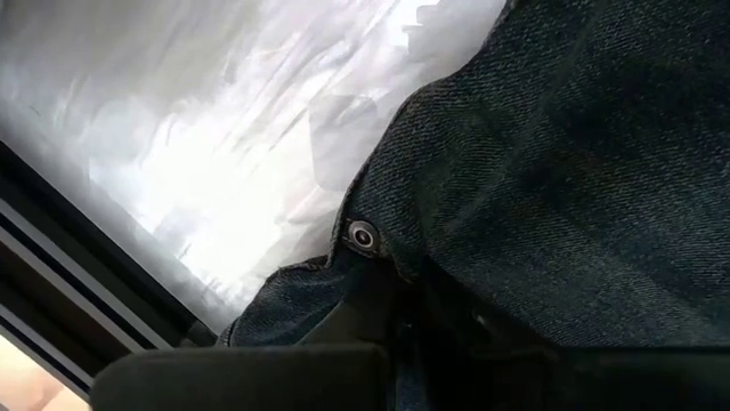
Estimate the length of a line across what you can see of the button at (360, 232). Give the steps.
Actual size ≈ 1.0 cm
Edges: (351, 223), (377, 249)
Apparent size = √((377 − 351)² + (249 − 223)²) = 37 px
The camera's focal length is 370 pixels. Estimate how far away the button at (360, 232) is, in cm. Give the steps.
Depth = focal length × actual size / apparent size = 370 × 1.0 / 37 = 10.0 cm
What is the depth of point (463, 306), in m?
0.072
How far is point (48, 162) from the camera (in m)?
0.143
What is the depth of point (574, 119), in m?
0.097
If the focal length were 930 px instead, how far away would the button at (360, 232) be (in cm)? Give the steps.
Depth = focal length × actual size / apparent size = 930 × 1.0 / 37 = 25.1 cm
